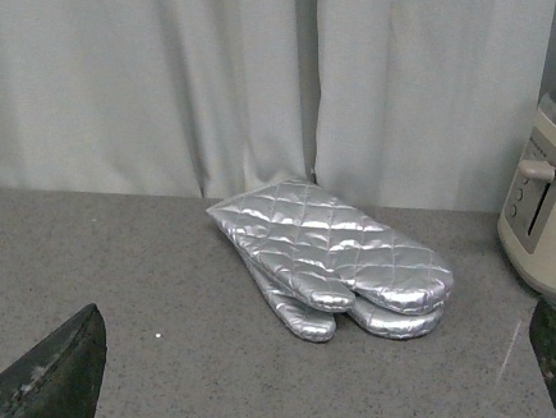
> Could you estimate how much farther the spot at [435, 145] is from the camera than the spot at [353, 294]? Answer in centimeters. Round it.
About 15 centimetres.
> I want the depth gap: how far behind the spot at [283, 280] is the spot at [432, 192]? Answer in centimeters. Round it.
About 19 centimetres.
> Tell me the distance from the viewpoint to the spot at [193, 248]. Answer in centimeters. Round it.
About 60 centimetres.
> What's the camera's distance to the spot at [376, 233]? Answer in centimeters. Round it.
About 57 centimetres.
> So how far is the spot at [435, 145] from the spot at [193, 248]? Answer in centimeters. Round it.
About 33 centimetres.
